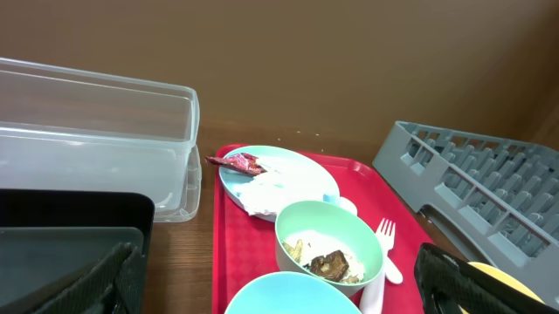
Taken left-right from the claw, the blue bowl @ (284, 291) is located 0.4 centimeters right.
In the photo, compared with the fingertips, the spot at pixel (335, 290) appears lower.
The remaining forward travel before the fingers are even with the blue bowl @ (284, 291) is 9.9 centimeters.
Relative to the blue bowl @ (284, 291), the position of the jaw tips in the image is higher.
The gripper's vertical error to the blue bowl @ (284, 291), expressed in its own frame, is 14.1 centimeters down.
